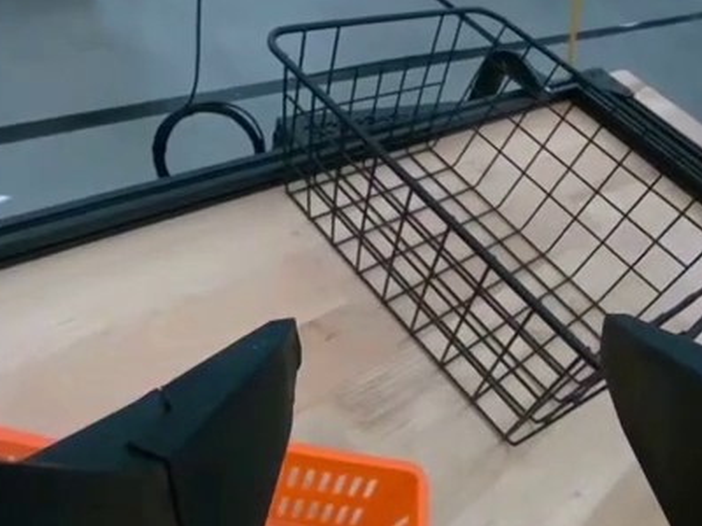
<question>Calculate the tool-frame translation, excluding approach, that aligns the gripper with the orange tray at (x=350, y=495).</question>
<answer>Left by 0.033 metres, then down by 0.142 metres</answer>
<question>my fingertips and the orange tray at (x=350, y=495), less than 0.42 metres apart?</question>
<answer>Yes</answer>
